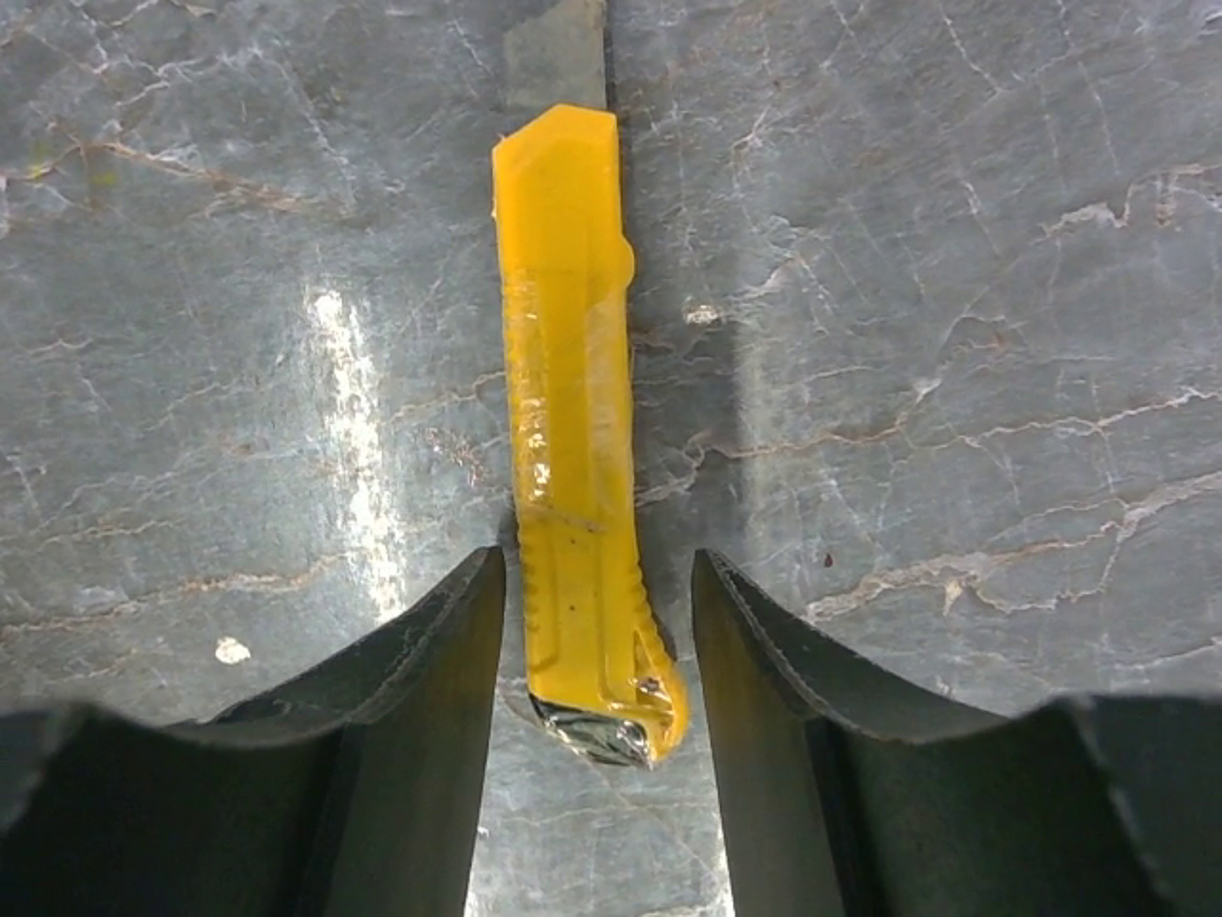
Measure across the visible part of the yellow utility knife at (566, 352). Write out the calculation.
Physical size ~ 12.5 cm
Opposite edges: (539, 117), (615, 762)
Apparent size = sqrt((615 - 539)**2 + (762 - 117)**2) = 649 px
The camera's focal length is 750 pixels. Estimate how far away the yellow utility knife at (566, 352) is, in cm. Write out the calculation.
Distance = focal length * physical size / apparent size = 750 * 12.5 / 649 = 14.4 cm
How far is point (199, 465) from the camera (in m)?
0.15
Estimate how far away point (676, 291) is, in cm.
14.4
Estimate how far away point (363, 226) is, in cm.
14.1
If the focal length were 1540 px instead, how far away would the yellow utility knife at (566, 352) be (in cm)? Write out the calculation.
Distance = focal length * physical size / apparent size = 1540 * 12.5 / 649 = 29.7 cm
